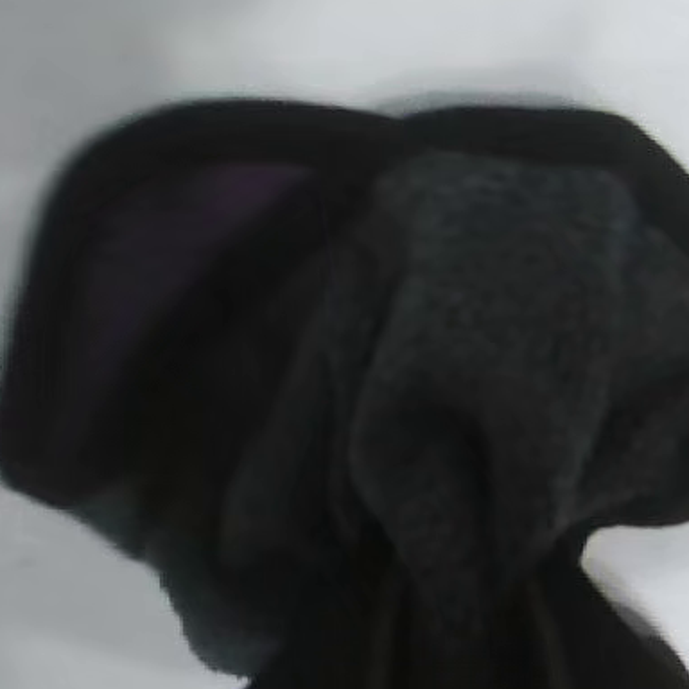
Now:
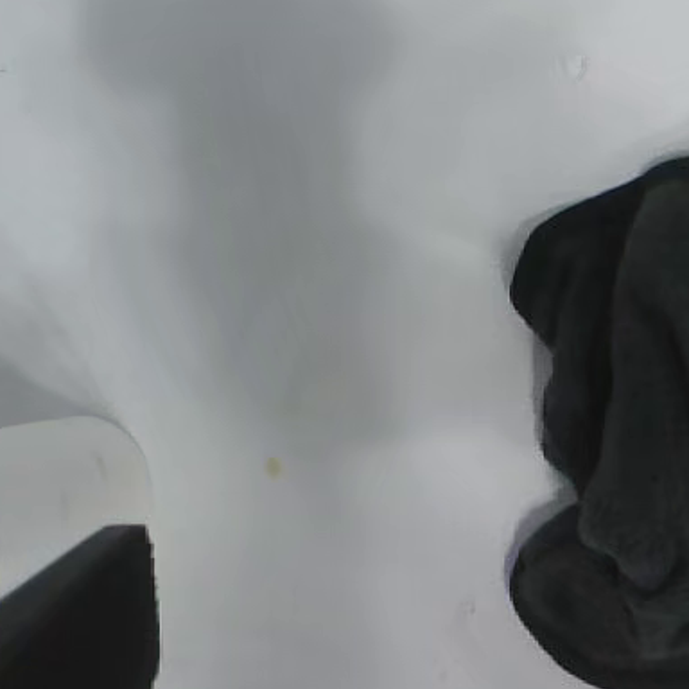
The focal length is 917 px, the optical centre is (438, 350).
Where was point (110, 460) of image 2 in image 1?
out of view
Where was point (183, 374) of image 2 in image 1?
out of view
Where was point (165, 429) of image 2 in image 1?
out of view
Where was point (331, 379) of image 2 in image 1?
out of view
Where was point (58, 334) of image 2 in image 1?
out of view
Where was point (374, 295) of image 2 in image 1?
out of view
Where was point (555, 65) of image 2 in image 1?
out of view
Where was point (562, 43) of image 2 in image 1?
out of view
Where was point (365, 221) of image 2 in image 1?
out of view
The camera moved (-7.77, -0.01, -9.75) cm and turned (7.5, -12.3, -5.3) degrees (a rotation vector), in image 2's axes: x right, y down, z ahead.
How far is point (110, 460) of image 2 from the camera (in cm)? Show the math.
Same point in image 1: out of view, so can't triangulate
Depth ≈ 30.3 cm
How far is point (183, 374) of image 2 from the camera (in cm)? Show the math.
Same point in image 1: out of view, so can't triangulate
Depth ≈ 30.5 cm
